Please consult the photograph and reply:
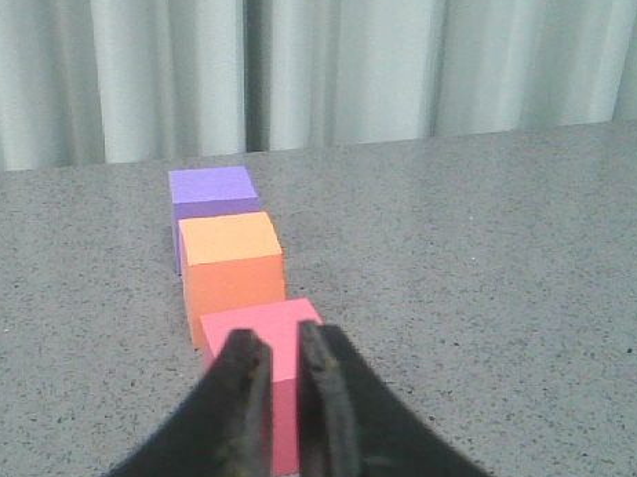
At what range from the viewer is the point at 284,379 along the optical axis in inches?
12.29

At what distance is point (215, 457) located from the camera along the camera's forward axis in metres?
0.072

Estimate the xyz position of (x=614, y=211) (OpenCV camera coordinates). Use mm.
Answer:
(258, -24, 610)

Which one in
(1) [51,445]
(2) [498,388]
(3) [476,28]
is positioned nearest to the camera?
(1) [51,445]

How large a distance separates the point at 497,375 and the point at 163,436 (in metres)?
0.367

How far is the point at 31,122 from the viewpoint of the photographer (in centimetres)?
65.7

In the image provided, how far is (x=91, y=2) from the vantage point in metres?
0.627

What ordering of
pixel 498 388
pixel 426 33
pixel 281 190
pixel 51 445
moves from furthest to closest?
1. pixel 426 33
2. pixel 281 190
3. pixel 498 388
4. pixel 51 445

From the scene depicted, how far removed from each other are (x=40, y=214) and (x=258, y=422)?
0.544 m

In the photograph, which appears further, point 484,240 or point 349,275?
point 484,240

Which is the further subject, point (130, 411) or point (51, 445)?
point (130, 411)

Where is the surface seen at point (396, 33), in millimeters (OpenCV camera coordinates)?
(83, -219, 723)

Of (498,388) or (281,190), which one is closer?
(498,388)

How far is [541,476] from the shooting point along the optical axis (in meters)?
0.351

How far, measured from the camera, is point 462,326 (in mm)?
459

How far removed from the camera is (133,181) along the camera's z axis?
0.646 m

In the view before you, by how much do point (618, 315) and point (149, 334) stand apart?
0.314 metres

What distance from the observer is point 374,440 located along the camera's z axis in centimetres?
7.6

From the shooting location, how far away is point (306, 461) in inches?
3.89

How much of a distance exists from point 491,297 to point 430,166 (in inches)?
9.48

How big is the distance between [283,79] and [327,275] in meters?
0.282

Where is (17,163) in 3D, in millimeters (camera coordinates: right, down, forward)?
(-304, -76, 669)

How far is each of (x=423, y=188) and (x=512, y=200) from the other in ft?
0.262
